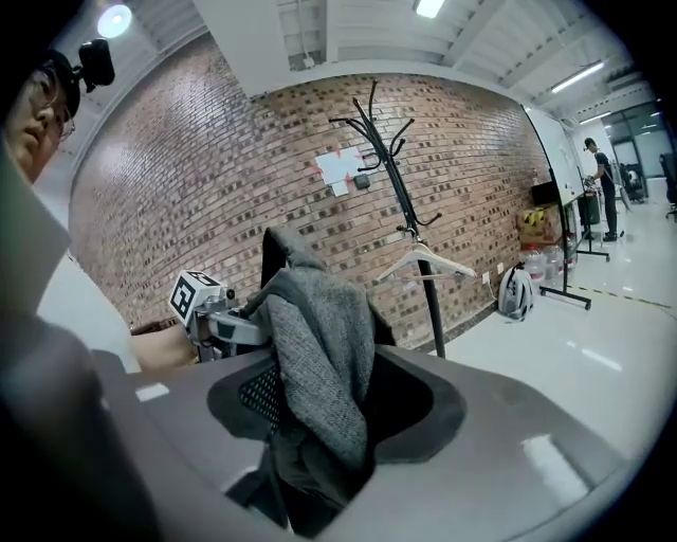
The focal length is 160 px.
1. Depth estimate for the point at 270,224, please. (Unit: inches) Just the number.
38.8
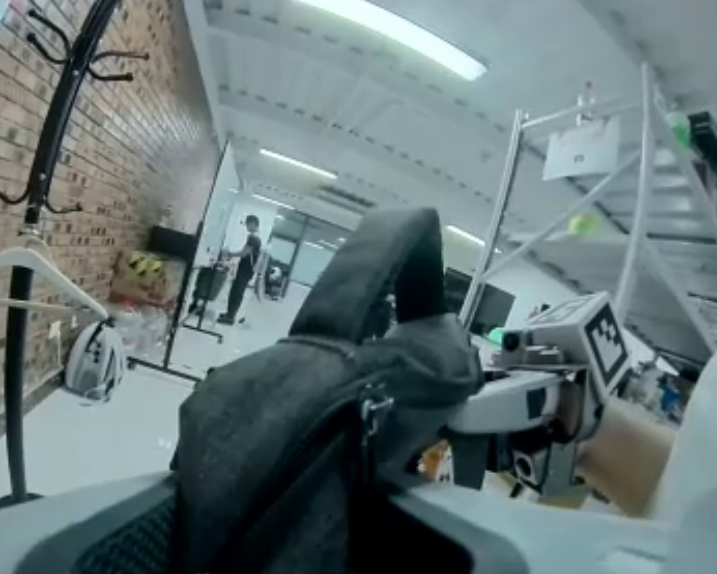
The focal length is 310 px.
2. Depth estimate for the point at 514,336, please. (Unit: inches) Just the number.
11.5
